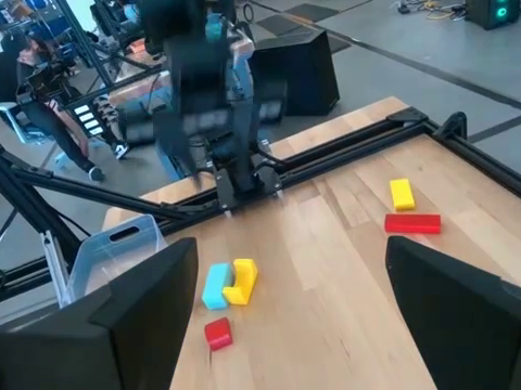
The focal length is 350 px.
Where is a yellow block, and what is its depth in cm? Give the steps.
Pixel: (238, 293)
Edge pixels: (233, 303), (247, 259)
Size in the image = √((247 − 233)² + (303 − 259)²) = 46 px
Real size ≈ 6.6 cm
Distance from the camera = focal length × real size ÷ size in the image = 350 × 6.6 ÷ 46 = 50.2 cm
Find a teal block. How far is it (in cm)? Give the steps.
Pixel: (220, 276)
Edge pixels: (213, 309), (223, 263)
Size in the image = √((223 − 213)² + (309 − 263)²) = 47 px
Real size ≈ 6.7 cm
Distance from the camera = focal length × real size ÷ size in the image = 350 × 6.7 ÷ 47 = 49.9 cm
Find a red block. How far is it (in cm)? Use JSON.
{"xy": [423, 223], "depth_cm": 50.0}
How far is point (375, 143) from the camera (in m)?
0.689
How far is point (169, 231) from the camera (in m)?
0.680
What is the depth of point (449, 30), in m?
3.330
